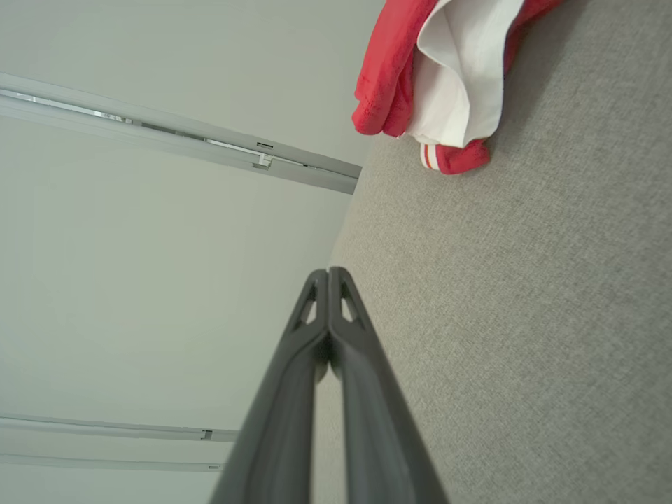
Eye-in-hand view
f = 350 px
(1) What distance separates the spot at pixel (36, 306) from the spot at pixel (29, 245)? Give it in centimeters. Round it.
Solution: About 18 centimeters.
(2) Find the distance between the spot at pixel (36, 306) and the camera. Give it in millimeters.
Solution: About 778 millimeters.
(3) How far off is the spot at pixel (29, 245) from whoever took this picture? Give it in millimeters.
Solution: About 702 millimeters.
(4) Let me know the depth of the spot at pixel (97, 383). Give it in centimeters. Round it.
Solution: About 93 centimeters.
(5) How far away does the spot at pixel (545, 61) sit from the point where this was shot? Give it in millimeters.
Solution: About 167 millimeters.
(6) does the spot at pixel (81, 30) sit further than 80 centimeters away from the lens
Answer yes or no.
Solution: No.
